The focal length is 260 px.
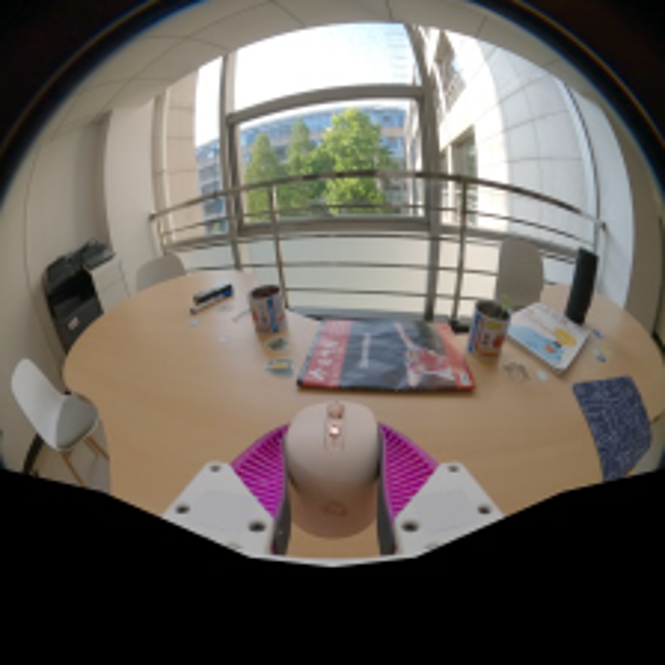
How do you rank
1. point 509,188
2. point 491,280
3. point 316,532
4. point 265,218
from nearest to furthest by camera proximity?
point 316,532, point 509,188, point 491,280, point 265,218

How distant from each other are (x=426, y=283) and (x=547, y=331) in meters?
1.38

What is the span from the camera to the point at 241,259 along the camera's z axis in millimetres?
2047

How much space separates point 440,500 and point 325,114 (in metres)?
1.99

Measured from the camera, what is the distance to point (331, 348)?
1.550ft

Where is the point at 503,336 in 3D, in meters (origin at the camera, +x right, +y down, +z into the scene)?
(0.299, 0.009, 0.385)

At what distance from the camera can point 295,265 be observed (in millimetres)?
1862

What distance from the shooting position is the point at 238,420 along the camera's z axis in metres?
0.34

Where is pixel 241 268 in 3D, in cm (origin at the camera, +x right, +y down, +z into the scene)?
(-77.8, -53.8, 208.5)

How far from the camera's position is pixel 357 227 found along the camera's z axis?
1.71 metres

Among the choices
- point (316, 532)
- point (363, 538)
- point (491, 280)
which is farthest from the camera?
point (491, 280)

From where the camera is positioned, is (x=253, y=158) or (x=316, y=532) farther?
(x=253, y=158)

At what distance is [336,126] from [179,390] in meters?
1.79

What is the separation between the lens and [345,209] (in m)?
1.66

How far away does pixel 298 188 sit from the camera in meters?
1.62

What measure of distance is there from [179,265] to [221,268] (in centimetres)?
79.9

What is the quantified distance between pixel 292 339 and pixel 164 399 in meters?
0.28

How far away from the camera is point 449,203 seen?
142.9cm

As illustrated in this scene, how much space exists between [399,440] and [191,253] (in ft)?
8.48

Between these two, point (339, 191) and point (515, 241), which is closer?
point (515, 241)

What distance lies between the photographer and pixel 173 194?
2029mm

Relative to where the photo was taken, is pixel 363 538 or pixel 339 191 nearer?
pixel 363 538

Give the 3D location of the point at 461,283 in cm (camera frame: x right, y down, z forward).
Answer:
(89.3, -33.4, 163.0)
